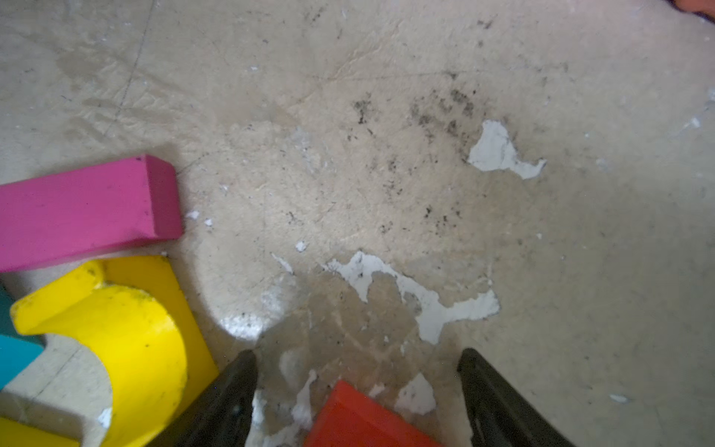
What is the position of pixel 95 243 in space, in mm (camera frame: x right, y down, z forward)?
(-93, 7, 90)

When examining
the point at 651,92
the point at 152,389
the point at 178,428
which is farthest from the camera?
the point at 651,92

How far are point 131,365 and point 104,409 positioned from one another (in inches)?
1.15

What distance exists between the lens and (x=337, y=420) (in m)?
0.086

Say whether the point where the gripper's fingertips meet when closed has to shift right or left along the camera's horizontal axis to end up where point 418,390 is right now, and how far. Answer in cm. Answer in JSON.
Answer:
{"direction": "right", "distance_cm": 2.5}

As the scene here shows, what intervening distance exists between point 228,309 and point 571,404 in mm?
139

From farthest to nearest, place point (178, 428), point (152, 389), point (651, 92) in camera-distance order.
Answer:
point (651, 92)
point (152, 389)
point (178, 428)

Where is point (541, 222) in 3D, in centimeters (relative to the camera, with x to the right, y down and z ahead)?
(7.6, 0.0, 10.3)

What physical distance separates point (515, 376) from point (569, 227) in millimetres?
60

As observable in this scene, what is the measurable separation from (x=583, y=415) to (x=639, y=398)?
2.3 cm

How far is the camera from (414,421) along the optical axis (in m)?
0.097

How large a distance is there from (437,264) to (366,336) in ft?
0.127

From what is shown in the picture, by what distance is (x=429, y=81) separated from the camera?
0.108 meters

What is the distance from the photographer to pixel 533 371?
9.8 cm

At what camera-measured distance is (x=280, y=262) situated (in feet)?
0.334

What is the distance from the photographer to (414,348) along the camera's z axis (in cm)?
9.9

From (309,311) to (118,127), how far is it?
0.355ft

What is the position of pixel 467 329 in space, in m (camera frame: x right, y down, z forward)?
(0.044, 0.040, 0.100)

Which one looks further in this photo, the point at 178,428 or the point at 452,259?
the point at 452,259

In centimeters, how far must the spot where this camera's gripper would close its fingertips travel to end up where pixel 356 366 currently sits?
0.5

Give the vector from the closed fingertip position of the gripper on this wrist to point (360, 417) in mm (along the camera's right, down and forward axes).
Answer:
(2, 13, -8)

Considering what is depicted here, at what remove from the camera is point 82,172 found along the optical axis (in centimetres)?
9.0

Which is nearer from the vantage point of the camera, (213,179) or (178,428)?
(178,428)

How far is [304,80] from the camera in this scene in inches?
4.25

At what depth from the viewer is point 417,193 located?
10.4cm

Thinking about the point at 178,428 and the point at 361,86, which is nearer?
the point at 178,428

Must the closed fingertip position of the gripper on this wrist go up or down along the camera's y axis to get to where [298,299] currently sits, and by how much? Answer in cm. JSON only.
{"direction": "up", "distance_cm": 2.1}
